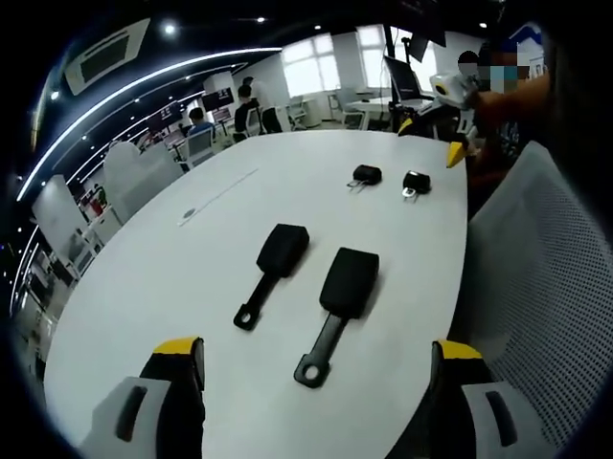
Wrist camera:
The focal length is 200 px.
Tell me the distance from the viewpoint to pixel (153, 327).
23.1 cm

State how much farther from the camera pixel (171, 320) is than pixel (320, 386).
7.8 cm

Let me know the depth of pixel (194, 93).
316.8 cm

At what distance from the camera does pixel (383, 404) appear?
13.5 cm

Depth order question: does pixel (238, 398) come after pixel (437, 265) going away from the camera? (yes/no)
No

